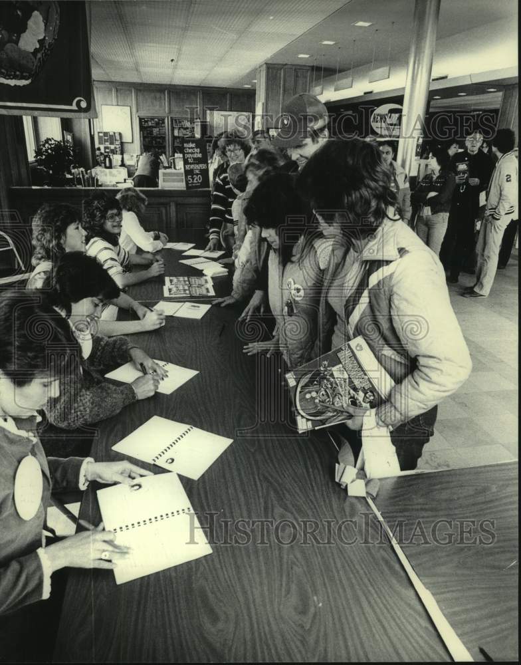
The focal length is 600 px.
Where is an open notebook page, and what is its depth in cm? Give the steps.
Location: (173, 446)
Edges: (112, 446), (222, 451)
Span in pixels = √((222 − 112)² + (451 − 446)²) = 110 px
Physical span ≈ 27.2 cm
Distance from the camera = focal length × physical span ÷ span in pixels = 600 × 27.2 ÷ 110 = 148.4 cm
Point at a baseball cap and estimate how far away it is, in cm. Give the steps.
Location: (300, 120)
Edges: (277, 145), (318, 99)
Span in pixels = √((318 − 277)² + (145 − 99)²) = 62 px
Physical span ≈ 23.2 cm
Distance from the camera = focal length × physical span ÷ span in pixels = 600 × 23.2 ÷ 62 = 224.5 cm
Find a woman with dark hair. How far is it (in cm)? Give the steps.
Location: (384, 293)
Edges: (336, 141), (416, 463)
Span in pixels = √((416 − 336)² + (463 − 141)²) = 332 px
Physical span ≈ 77.6 cm
Distance from the camera = focal length × physical span ÷ span in pixels = 600 × 77.6 ÷ 332 = 140.2 cm
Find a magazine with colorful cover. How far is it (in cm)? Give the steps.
Location: (337, 386)
Edges: (295, 407), (380, 364)
Span in pixels = √((380 − 295)² + (407 − 364)²) = 95 px
Physical span ≈ 22.9 cm
Distance from the camera = focal length × physical span ÷ span in pixels = 600 × 22.9 ÷ 95 = 144.6 cm
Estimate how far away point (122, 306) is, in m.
2.39
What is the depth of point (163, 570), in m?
1.17
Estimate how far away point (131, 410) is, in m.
1.63
